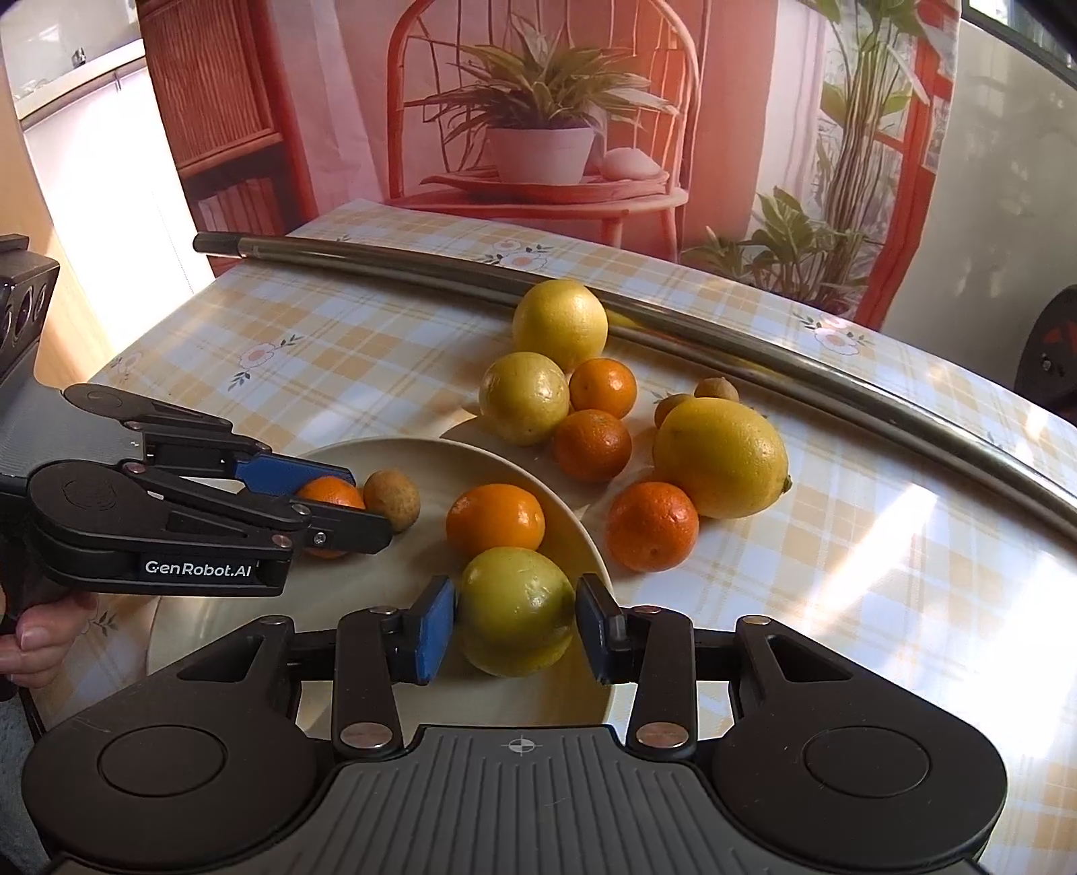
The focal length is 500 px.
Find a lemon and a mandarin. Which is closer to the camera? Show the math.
Lemon: at (525, 390), depth ≈ 23.9 cm
Mandarin: at (652, 523), depth ≈ 19.5 cm
Compare the depths: 19.5 < 23.9
Answer: mandarin
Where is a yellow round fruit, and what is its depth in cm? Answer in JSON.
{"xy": [715, 447], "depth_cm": 19.9}
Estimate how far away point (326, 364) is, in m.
0.33
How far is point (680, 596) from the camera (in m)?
0.21
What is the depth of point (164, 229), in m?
0.89
